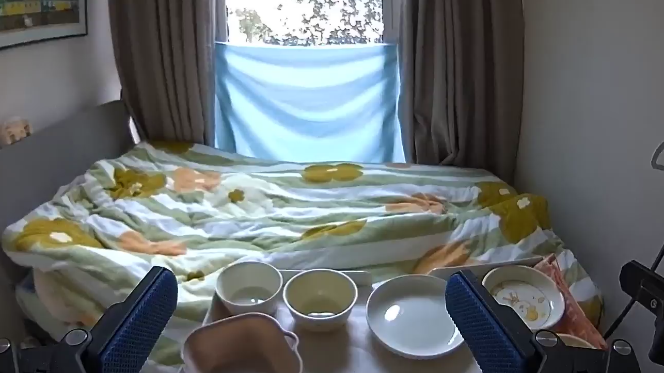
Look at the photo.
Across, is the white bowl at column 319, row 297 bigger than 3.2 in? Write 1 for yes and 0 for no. 1
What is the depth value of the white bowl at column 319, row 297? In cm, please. 51.9
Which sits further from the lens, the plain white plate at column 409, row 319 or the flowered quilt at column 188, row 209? flowered quilt
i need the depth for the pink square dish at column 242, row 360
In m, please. 0.411
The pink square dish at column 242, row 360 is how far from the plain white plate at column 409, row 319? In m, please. 0.275
